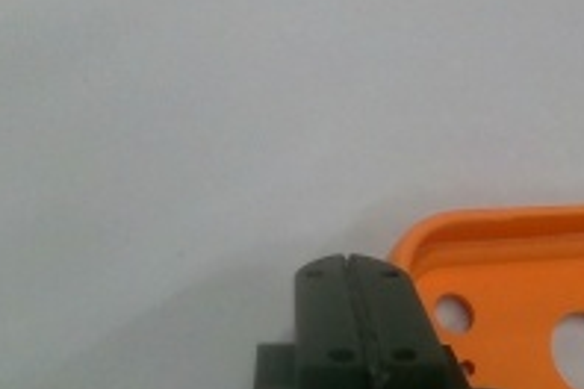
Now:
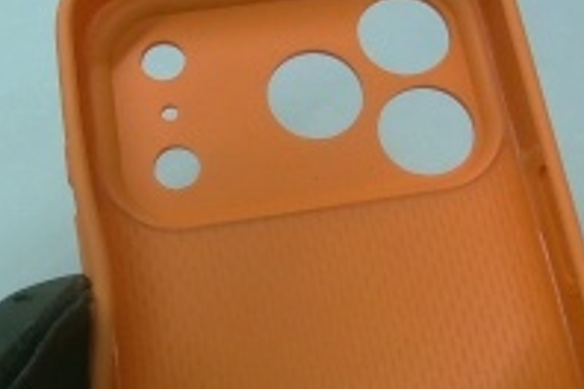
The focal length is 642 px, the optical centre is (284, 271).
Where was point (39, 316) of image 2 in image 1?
on the gripper
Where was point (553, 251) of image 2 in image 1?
moved
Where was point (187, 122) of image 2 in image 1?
moved
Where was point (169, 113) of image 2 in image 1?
moved
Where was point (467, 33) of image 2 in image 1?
moved
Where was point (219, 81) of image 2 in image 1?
moved
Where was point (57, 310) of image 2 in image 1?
on the gripper
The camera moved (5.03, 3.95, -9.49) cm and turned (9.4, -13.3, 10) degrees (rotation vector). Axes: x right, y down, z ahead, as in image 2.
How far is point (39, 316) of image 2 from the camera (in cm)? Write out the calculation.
In image 1: it moves with the camera, so can't triangulate
Depth by eye ≈ 7.7 cm
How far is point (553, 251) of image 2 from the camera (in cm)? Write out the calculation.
In image 1: it moved, so can't triangulate
Depth by eye ≈ 9.2 cm
